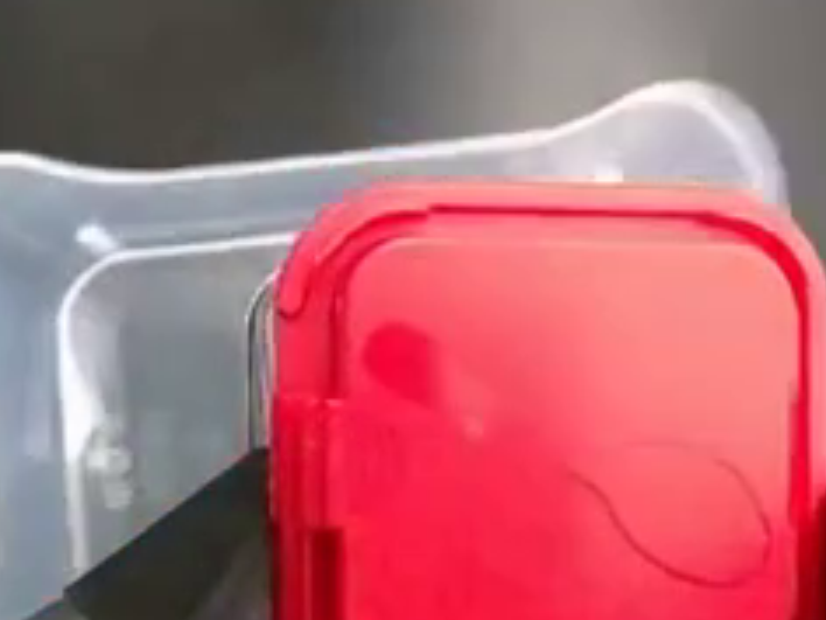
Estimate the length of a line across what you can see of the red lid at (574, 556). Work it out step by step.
True span ≈ 4.5 cm
Endpoints: (278, 556), (824, 556)
Apparent span = 824 − 278 = 546 px
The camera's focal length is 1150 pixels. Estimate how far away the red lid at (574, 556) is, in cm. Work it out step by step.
Depth = focal length × true span ÷ apparent span = 1150 × 4.5 ÷ 546 = 9.5 cm
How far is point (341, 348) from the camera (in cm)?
8.7
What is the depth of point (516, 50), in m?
0.328
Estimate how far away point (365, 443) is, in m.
0.087
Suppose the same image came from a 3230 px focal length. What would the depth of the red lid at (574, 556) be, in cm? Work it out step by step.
Depth = focal length × true span ÷ apparent span = 3230 × 4.5 ÷ 546 = 26.6 cm
